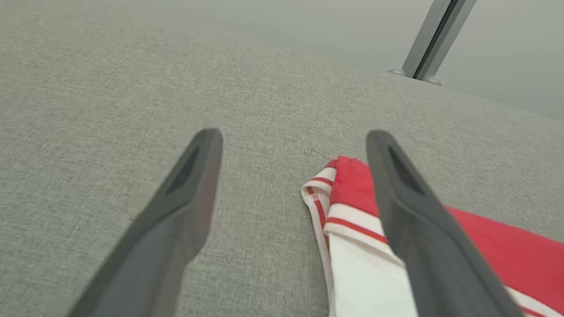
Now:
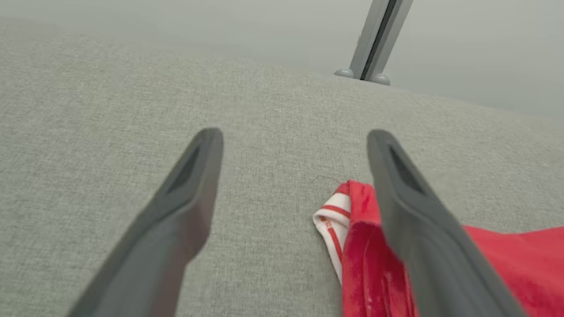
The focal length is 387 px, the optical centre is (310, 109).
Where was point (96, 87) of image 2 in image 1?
[183, 70]
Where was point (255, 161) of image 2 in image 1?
[336, 153]
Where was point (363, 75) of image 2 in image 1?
[415, 75]
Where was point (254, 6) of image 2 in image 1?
[314, 0]
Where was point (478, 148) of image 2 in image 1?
[548, 158]
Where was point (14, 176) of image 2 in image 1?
[120, 148]
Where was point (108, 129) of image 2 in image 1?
[199, 110]
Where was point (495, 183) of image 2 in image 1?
out of view
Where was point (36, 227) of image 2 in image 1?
[145, 197]
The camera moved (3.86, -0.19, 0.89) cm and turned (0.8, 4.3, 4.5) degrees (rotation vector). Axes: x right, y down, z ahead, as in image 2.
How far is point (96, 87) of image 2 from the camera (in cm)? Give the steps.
In image 1: (183, 70)
Lens distortion: small
With the camera's turn undone = (183, 70) rotated by (-0.8, -4.3, -4.5) degrees = (148, 86)
Parallax in x = 148 − 96 = 52 px
Pixels from centre = 148 − 310 = -162 px
Depth = (focal length × move right − pixels from centre × move ahead) / parallax = (387 × 3.86 − (-162) × 0.89) / 52 = (1493.82 − (-144.18)) / 52 = 1638 / 52 = 31.5 cm
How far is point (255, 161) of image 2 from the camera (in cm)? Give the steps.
In image 1: (336, 153)
Lens distortion: small
With the camera's turn undone = (336, 153) rotated by (-0.8, -4.3, -4.5) degrees = (311, 157)
Parallax in x = 311 − 255 = 56 px
Pixels from centre = 311 − 310 = 1 px
Depth = (focal length × move right − pixels from centre × move ahead) / parallax = (387 × 3.86 − 1 × 0.89) / 56 = (1493.82 − 0.89) / 56 = 1492.93 / 56 = 26.7 cm
